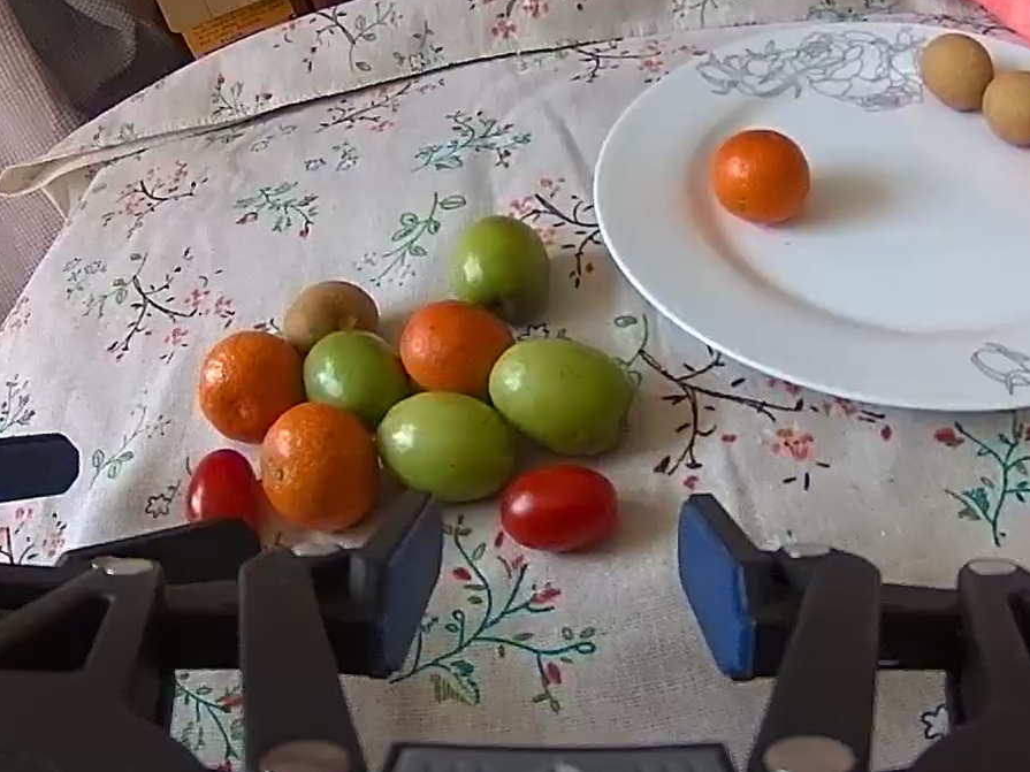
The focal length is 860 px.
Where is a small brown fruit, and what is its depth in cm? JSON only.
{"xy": [327, 307], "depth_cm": 24.8}
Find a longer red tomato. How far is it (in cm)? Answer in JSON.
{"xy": [551, 504], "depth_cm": 19.0}
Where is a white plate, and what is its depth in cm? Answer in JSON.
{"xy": [941, 270], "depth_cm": 23.0}
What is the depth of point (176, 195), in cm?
36.9
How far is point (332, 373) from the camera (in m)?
0.228
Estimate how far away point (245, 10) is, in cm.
56.0
